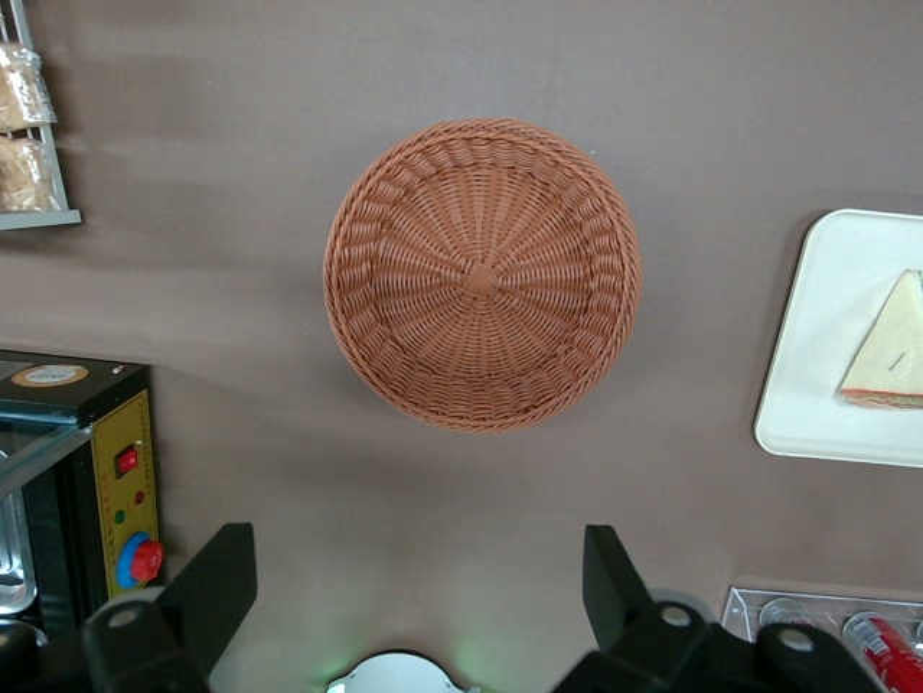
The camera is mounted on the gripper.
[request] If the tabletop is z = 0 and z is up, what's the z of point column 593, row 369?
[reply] 0.056m
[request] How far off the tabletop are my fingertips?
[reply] 0.429m
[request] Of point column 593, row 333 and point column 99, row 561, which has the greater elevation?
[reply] point column 99, row 561
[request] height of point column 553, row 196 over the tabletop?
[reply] 0.017m
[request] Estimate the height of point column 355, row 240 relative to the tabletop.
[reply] 0.041m
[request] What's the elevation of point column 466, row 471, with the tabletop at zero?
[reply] 0.000m
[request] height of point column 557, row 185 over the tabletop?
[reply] 0.024m
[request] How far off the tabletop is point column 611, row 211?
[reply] 0.057m
